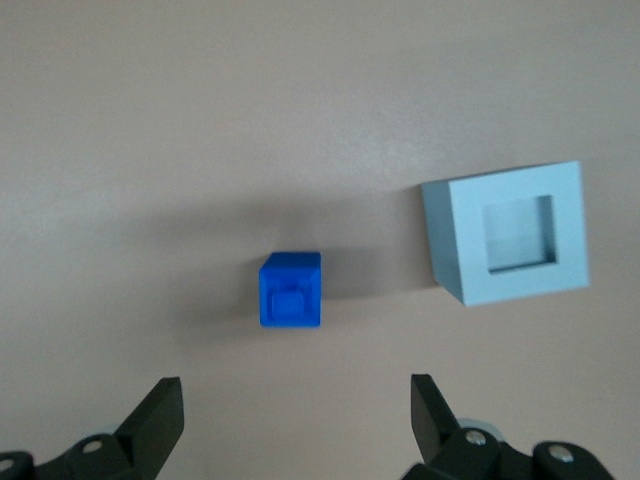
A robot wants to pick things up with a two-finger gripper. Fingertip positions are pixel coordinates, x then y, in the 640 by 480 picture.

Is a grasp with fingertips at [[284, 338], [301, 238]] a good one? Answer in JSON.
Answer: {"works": true}

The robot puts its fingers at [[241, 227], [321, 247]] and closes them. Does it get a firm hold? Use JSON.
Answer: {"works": false, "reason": "slips"}

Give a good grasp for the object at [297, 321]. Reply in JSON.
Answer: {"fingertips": [[251, 288], [334, 288]]}

